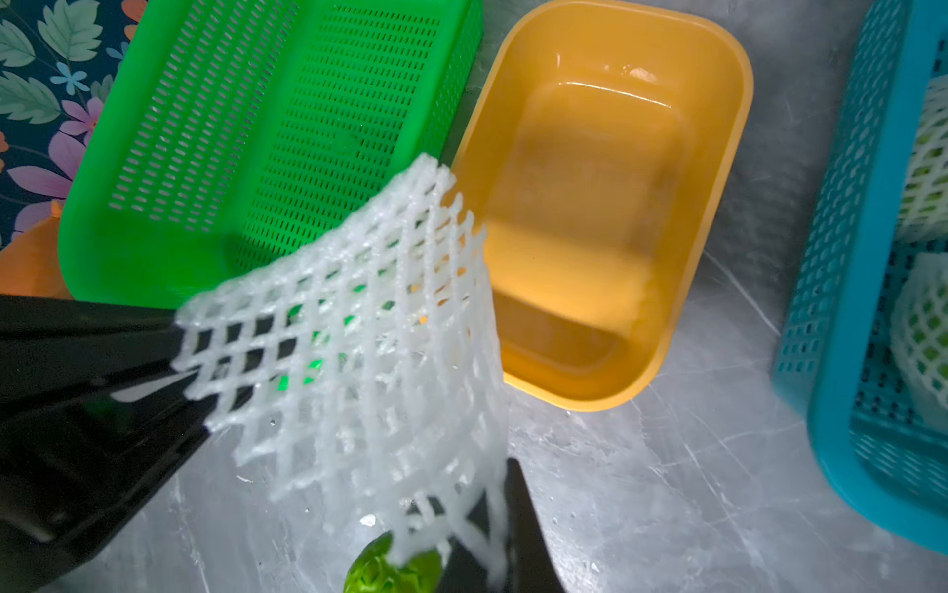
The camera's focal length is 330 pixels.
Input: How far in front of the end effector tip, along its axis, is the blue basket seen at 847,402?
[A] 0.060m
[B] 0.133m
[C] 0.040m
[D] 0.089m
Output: [C] 0.040m
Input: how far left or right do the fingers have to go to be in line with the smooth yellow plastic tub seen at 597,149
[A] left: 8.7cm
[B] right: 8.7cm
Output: [B] right: 8.7cm
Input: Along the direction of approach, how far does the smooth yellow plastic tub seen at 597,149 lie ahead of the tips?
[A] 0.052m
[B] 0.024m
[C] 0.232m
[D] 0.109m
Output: [C] 0.232m
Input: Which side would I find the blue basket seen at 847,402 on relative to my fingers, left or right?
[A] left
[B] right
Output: [B] right
